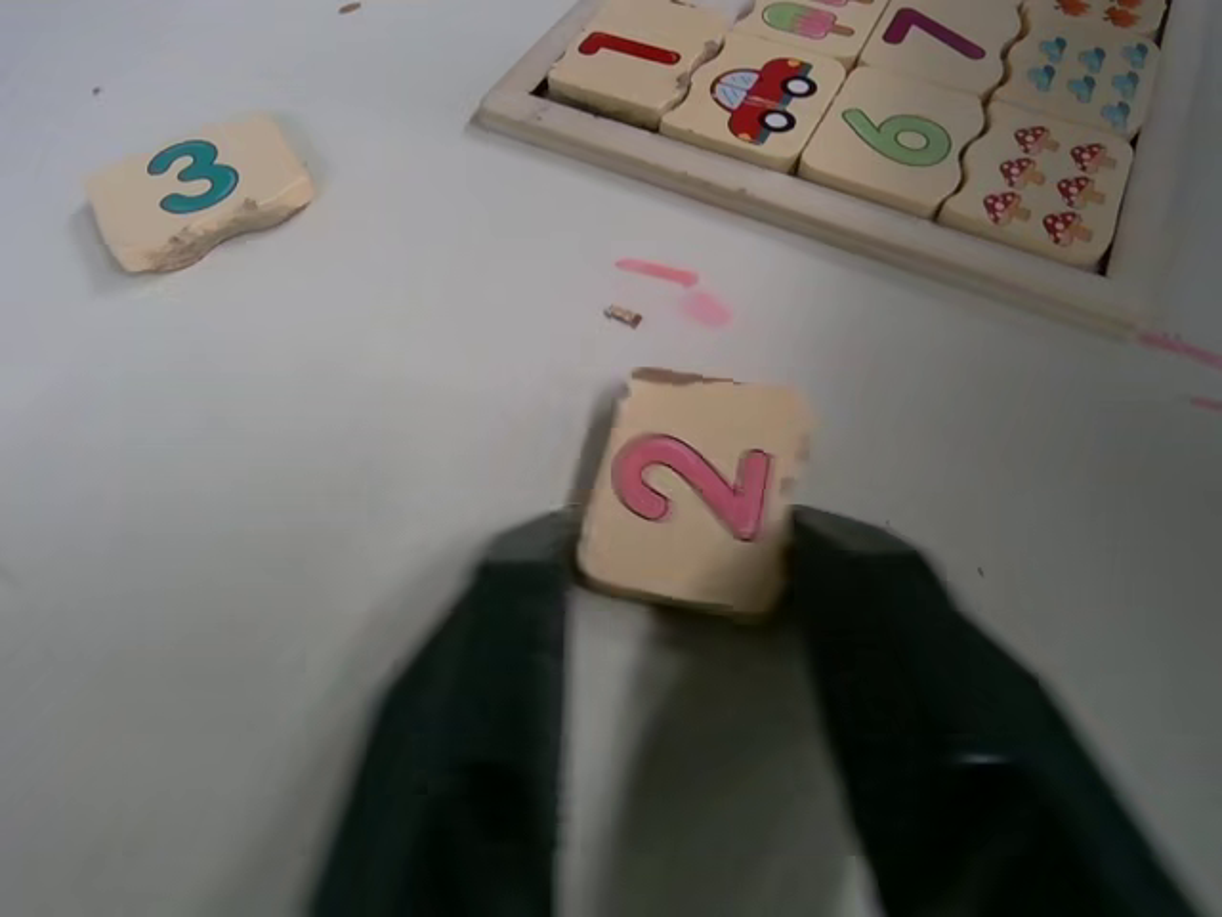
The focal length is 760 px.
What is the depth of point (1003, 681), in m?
0.065
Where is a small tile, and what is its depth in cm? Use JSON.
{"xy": [757, 100], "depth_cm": 14.9}
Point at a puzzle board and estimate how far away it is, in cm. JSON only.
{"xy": [1083, 258], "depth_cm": 13.1}
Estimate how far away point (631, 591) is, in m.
0.096
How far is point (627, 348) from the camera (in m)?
0.123
